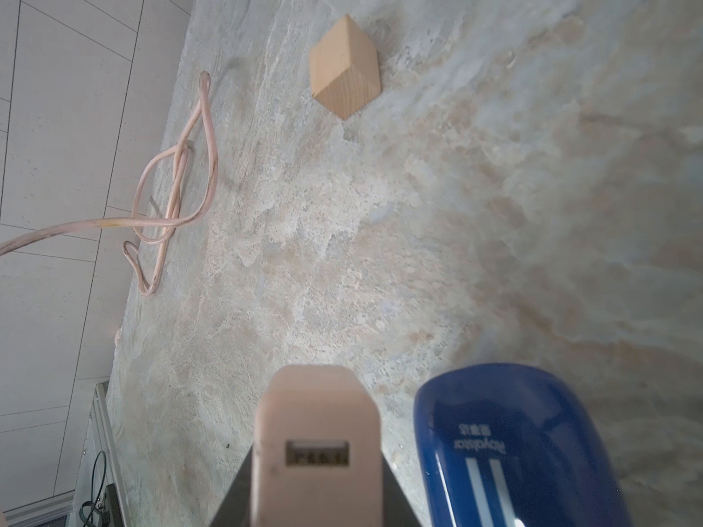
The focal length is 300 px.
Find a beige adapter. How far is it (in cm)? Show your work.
Position in the image: (317, 469)
Edge pixels: (253, 446), (380, 446)
Span in the image = 380 - 253 = 127 px
Actual span: about 2.8 cm
Distance from the camera = focal length * actual span / span in the image = 300 * 2.8 / 127 = 6.6 cm
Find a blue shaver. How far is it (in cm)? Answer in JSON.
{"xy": [513, 458], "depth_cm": 8.7}
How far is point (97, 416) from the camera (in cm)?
58.6
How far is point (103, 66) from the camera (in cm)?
43.7
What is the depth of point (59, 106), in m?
0.425
